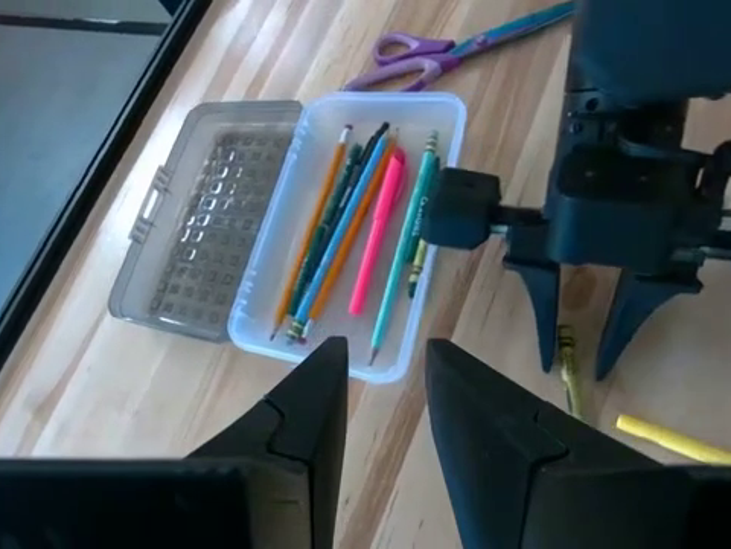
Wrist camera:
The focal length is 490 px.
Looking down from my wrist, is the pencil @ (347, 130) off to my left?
Yes
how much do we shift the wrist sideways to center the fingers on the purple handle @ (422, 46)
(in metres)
0.051 m to the right
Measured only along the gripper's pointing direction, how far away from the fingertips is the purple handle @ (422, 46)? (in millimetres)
Roughly 369 mm
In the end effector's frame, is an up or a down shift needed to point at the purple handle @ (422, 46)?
Up
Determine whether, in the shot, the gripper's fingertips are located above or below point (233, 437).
Above
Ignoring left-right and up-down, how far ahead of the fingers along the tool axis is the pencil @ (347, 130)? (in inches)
Roughly 13.4 in
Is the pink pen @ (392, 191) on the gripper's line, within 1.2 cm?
No
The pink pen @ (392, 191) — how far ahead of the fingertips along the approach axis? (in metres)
Roughly 0.285 m
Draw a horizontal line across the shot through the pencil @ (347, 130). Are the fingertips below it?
Yes
